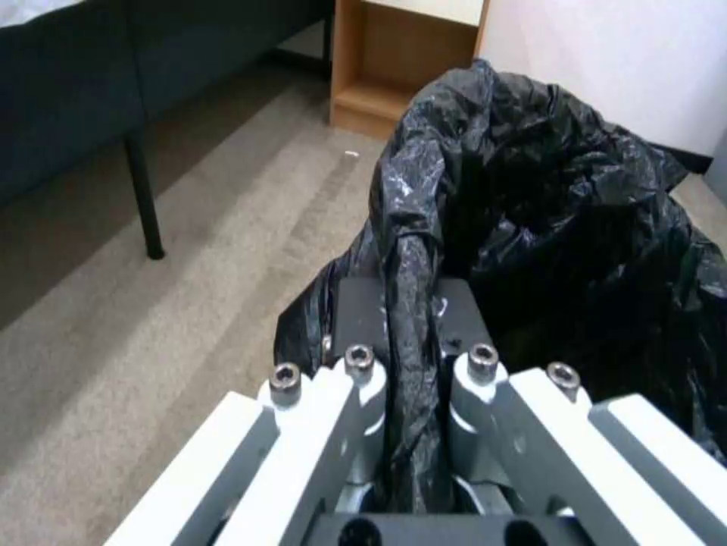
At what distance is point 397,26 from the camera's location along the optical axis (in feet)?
4.134

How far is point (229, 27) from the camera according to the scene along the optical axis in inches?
27.81

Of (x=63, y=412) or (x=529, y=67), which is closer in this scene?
(x=63, y=412)

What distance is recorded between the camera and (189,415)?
1.576 feet

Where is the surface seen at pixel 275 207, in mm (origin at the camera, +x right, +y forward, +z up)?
(-193, 817, 107)

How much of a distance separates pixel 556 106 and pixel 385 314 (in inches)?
4.80

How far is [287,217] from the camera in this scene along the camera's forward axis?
0.801 m

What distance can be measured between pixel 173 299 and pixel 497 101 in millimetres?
589

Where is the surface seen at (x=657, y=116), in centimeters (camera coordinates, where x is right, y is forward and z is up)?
(99.0, 122.8, 39.1)

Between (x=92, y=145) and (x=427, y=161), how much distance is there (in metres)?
0.517

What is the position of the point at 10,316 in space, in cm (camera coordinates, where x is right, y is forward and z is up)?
(-52.3, 54.3, -5.0)

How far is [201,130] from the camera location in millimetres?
1021

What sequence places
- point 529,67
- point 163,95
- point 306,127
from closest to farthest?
point 163,95 → point 306,127 → point 529,67

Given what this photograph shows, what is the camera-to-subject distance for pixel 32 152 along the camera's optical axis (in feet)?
1.313

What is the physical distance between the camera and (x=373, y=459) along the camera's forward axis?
0.094 meters

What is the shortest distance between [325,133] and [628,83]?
3.314 ft

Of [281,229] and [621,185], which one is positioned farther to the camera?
[281,229]

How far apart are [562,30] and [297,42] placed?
960mm

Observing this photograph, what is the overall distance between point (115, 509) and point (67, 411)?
137 millimetres

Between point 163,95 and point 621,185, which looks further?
point 163,95

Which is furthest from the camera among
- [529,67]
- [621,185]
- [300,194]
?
[529,67]

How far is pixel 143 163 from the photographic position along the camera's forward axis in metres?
0.598

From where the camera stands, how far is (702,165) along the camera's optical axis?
4.088 ft
